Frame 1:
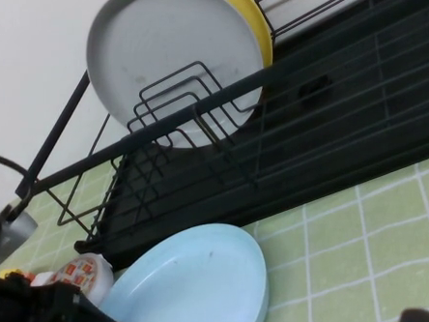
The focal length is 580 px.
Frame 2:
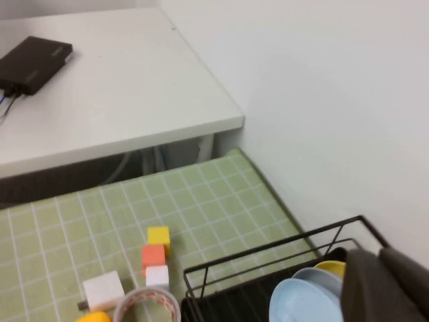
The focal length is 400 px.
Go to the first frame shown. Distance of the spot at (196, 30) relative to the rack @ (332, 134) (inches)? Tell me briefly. About 6.6 inches apart.
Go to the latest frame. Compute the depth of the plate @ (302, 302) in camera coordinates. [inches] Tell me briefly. About 19.8 inches from the camera.
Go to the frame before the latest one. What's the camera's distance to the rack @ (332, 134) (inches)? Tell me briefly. The camera is 18.8 inches from the rack @ (332, 134).
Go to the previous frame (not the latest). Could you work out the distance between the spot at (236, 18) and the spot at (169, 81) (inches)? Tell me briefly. Approximately 4.0 inches.
